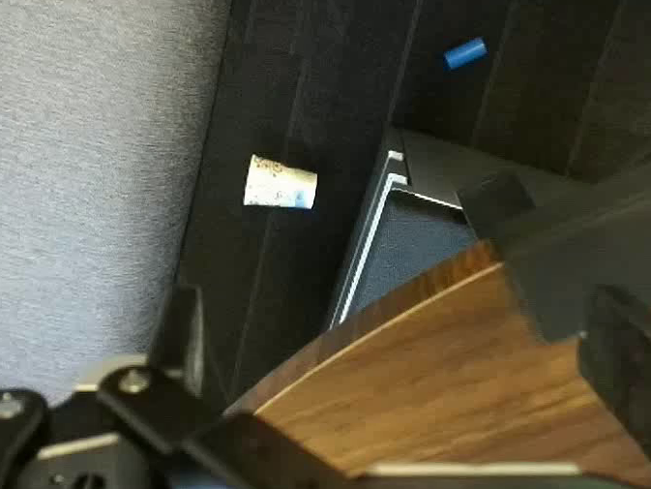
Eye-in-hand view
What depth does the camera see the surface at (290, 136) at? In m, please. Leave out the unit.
1.206

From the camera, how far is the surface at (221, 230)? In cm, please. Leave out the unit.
126.6

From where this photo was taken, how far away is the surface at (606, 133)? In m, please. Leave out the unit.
1.177

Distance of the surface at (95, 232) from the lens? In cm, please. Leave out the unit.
82.9

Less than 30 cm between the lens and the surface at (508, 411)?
Yes

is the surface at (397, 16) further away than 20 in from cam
Yes

